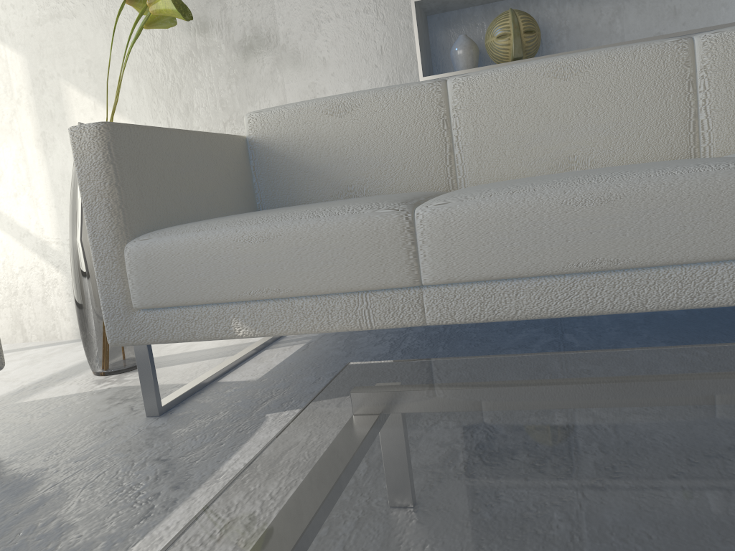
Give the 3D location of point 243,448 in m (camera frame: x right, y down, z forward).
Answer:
(-0.21, 0.29, 1.06)

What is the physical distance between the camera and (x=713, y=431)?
467 mm

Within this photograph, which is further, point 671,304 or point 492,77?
point 492,77

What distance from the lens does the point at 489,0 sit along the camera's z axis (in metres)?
1.92

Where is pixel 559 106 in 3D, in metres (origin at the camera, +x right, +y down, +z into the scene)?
(0.46, -0.41, 1.53)

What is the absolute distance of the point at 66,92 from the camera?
2155 mm

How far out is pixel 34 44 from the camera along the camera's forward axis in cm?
216

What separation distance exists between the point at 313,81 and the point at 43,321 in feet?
4.39

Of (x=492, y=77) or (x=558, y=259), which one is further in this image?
(x=492, y=77)

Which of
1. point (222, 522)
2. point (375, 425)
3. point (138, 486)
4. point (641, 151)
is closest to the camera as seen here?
point (222, 522)

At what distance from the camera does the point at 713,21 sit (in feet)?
5.94

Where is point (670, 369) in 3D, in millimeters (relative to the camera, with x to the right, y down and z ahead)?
(292, 90, 613)

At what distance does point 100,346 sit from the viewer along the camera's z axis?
167cm

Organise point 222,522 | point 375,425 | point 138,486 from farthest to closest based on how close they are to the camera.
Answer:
1. point 138,486
2. point 375,425
3. point 222,522

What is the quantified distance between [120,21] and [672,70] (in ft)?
5.41

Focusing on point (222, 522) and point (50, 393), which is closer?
point (222, 522)

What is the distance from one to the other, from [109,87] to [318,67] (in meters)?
0.73

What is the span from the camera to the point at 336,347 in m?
1.67

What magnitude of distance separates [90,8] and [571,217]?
1.82 m

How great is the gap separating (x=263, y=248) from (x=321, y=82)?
0.95 meters

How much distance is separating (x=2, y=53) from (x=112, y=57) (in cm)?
44

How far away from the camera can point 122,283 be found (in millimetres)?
1243

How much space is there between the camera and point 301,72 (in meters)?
1.93
